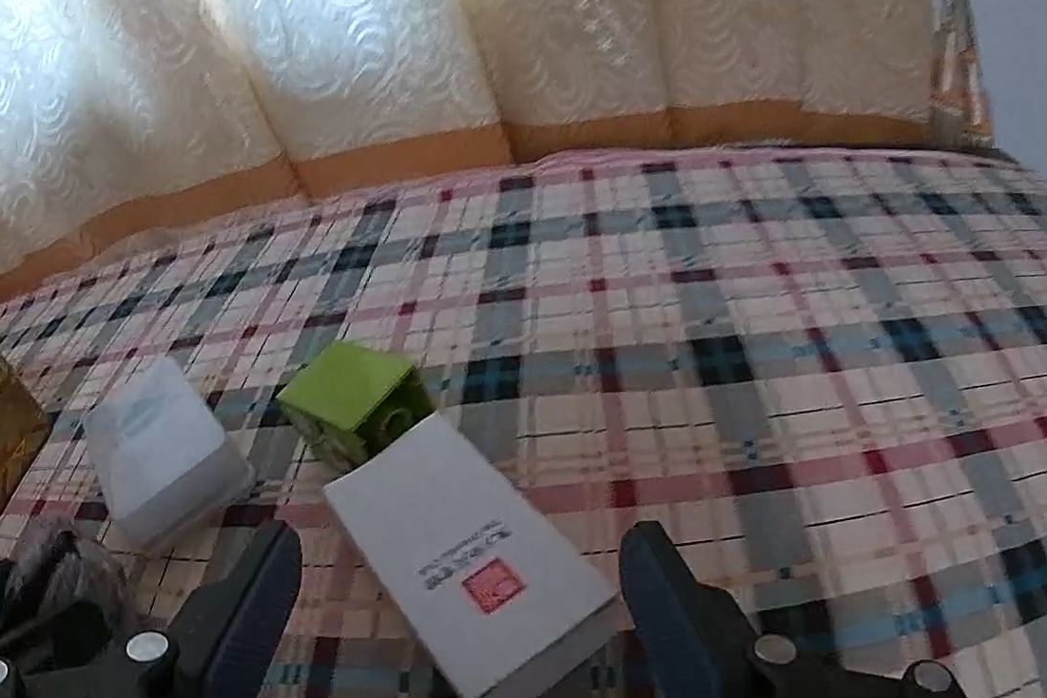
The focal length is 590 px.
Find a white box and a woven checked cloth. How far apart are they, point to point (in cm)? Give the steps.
White box: at (500, 600), depth ≈ 12.2 cm
Woven checked cloth: at (902, 406), depth ≈ 15.8 cm
Offset across the image ≈ 14.8 cm
Depth offset = 15.8 - 12.2 = 3.6 cm
Straight-line distance = √(offset across the image² + depth offset²) = √(14.8² + 3.6²) = 15.2 cm
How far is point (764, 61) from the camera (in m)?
0.28
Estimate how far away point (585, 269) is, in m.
0.25
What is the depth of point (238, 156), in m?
0.36
